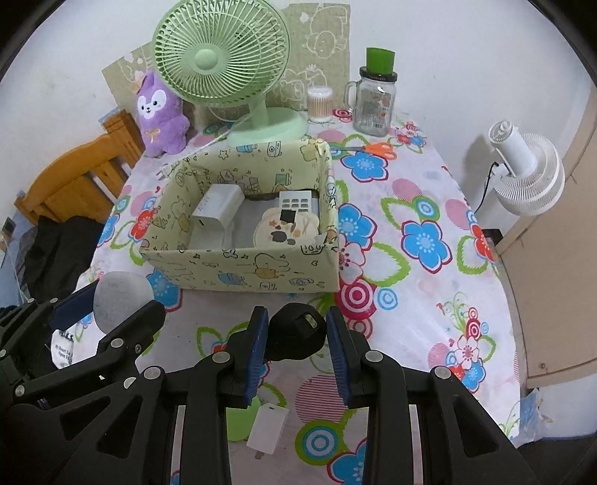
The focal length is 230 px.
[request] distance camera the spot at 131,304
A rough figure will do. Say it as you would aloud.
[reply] Eleven centimetres.
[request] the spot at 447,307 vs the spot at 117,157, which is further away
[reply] The spot at 117,157.
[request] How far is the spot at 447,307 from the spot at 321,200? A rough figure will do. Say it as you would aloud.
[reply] Twenty centimetres.
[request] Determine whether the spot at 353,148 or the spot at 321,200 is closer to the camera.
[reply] The spot at 321,200.
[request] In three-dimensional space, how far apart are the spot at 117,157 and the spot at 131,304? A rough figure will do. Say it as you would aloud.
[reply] Sixty-eight centimetres.
